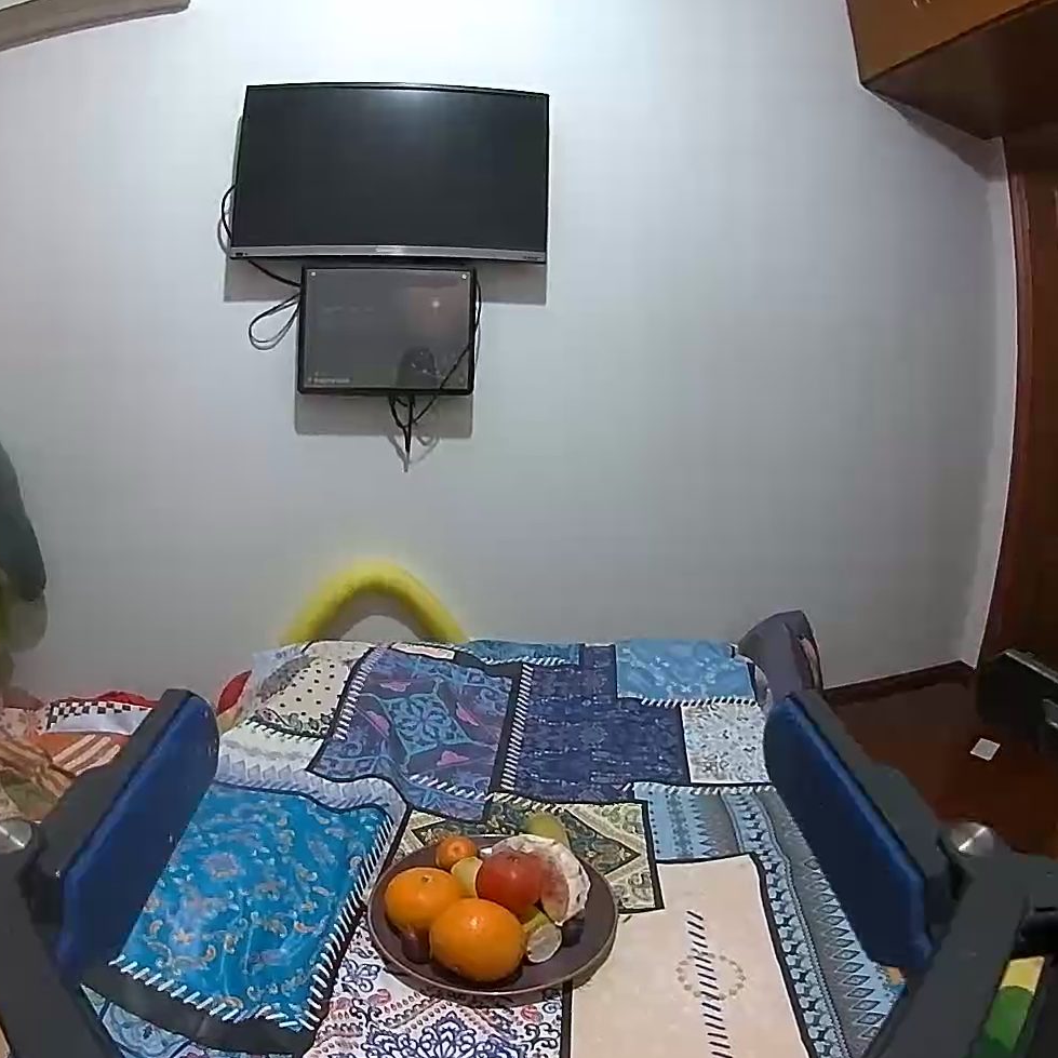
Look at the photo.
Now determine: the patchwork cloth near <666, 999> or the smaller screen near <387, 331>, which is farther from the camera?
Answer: The smaller screen
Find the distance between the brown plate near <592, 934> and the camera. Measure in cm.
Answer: 42.8 cm
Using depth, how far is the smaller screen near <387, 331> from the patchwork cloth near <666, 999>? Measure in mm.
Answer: 1326 mm
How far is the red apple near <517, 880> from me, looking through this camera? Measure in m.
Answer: 0.417 m
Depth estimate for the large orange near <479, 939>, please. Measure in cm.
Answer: 37.2 cm
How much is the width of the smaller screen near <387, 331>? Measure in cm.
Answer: 38.0 cm
